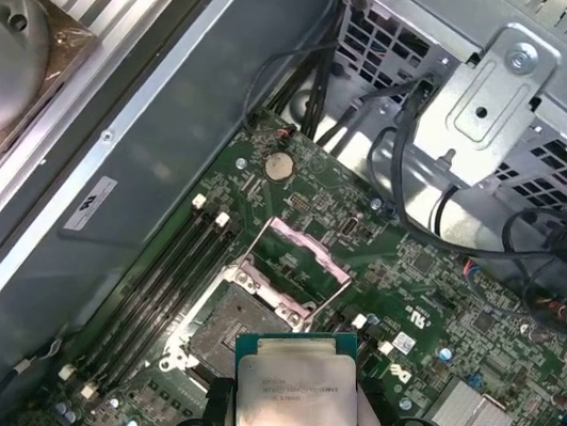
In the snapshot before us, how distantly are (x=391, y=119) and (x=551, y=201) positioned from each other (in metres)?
0.123

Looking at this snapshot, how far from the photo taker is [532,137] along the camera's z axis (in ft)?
0.809

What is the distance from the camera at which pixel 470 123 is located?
0.744 ft

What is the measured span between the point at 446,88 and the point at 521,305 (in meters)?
0.168

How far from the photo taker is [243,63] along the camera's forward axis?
9.33 inches

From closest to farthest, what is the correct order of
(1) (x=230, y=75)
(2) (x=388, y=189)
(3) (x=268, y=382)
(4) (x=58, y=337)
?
1. (3) (x=268, y=382)
2. (1) (x=230, y=75)
3. (4) (x=58, y=337)
4. (2) (x=388, y=189)

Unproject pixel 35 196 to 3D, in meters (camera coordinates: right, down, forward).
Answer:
(-0.092, -0.006, 0.154)

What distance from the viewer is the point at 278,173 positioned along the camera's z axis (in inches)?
11.86

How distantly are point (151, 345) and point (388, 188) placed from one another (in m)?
0.205

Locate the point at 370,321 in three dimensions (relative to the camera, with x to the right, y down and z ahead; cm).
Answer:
(5.9, 7.4, 28.8)

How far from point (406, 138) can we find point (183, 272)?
6.74 inches

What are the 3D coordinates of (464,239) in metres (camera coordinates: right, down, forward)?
(0.133, 0.020, 0.315)

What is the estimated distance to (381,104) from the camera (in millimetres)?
323

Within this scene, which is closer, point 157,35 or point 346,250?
point 157,35

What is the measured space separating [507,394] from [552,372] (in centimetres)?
3.5

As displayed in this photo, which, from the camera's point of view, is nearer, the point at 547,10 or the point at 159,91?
the point at 159,91

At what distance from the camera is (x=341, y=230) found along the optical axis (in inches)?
11.43

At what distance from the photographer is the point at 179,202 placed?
30.1 cm

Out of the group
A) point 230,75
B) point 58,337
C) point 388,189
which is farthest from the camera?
point 388,189

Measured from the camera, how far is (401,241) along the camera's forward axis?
30.2cm

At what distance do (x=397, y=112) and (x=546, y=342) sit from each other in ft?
0.637

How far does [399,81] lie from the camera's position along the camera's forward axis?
0.292 metres

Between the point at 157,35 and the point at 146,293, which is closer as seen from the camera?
the point at 157,35
